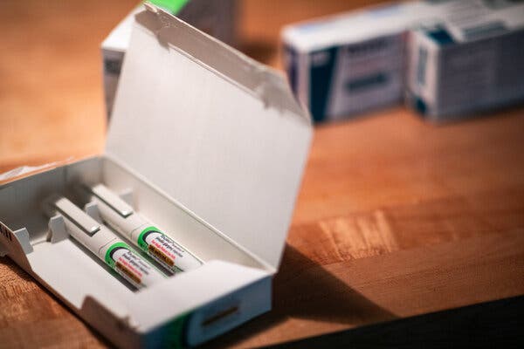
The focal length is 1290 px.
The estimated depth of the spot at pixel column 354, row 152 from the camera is 103.1 cm.
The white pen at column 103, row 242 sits 82.4 cm from the camera.
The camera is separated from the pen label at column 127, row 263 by 80.1 cm.
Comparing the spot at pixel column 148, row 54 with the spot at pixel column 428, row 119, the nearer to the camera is the spot at pixel column 148, row 54.
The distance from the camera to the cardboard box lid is 80.6 cm.
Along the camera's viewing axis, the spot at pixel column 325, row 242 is 87.5 cm out.
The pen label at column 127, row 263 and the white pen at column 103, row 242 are 3.2 cm apart.
